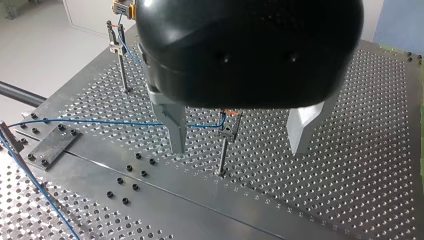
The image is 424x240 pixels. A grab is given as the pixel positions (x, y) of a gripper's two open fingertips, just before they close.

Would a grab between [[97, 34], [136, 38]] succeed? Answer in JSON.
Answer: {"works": true}

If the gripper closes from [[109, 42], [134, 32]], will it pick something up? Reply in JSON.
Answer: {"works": true}

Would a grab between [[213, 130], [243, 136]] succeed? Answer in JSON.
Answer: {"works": true}

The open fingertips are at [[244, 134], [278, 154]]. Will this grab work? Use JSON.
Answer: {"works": false, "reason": "misses"}

